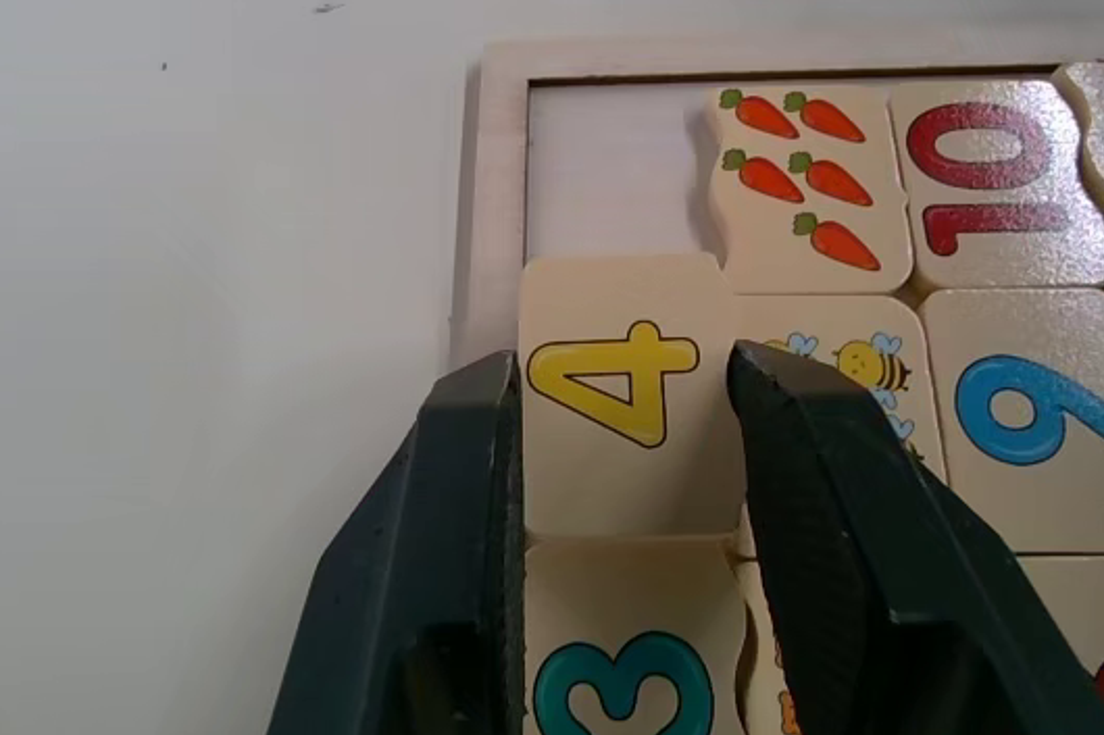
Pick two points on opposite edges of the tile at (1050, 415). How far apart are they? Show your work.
True size: about 3.5 cm
Edge pixels: (1029, 291), (1073, 549)
Size in the image = sqrt((1073 - 1029)^2 + (549 - 291)^2) = 262 px
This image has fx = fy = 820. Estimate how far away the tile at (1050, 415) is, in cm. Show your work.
Distance from the camera = focal length * true size / size in the image = 820 * 3.5 / 262 = 11.0 cm
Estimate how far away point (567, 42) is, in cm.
14.0
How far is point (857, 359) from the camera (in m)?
0.11
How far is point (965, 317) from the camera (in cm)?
11.4
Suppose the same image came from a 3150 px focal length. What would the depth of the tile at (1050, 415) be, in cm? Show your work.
Distance from the camera = focal length * true size / size in the image = 3150 * 3.5 / 262 = 42.1 cm
